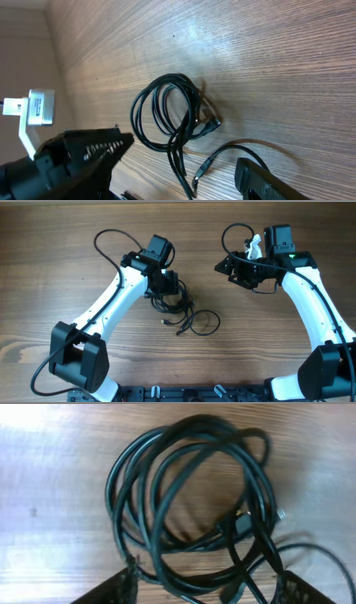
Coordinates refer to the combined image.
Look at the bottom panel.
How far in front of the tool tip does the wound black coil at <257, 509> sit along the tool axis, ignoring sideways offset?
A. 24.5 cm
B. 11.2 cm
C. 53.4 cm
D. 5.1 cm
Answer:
B. 11.2 cm
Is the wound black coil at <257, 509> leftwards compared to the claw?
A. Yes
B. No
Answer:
B. No
